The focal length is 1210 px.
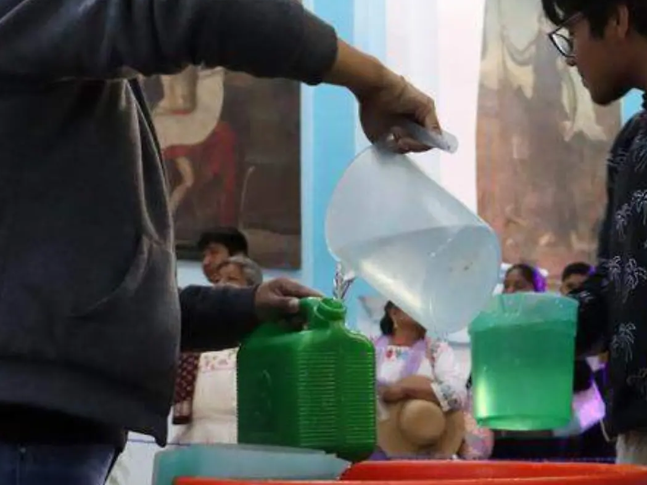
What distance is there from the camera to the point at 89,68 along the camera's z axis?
1.10m

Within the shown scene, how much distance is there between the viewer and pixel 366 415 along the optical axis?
1401 millimetres

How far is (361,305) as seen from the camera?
626cm

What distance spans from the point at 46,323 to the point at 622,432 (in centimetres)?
78

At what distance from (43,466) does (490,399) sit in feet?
4.13

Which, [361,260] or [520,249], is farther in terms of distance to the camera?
[520,249]

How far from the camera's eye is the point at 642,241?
5.02ft

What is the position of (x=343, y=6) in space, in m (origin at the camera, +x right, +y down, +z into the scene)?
(0.11, -1.32, 6.72)

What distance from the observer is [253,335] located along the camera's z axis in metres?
1.48

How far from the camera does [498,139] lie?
25.0 ft

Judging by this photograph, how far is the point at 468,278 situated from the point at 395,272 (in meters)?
0.10

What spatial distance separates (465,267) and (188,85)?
4.61 m

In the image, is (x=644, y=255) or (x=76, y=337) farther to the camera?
(x=644, y=255)

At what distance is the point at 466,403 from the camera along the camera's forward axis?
4.93 meters

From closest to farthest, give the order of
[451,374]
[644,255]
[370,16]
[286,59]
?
[286,59]
[644,255]
[451,374]
[370,16]

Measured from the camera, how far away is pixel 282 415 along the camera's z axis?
138 cm

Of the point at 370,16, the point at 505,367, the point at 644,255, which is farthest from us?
the point at 370,16

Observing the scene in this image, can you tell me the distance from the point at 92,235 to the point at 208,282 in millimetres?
4076

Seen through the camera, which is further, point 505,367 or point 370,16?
point 370,16

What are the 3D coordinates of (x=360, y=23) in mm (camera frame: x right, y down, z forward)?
(208, -1230, 6762)

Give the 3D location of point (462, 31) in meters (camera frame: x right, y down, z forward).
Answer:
(0.81, -1.23, 6.97)

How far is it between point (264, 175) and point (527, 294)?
4159mm

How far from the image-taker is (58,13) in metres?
1.09
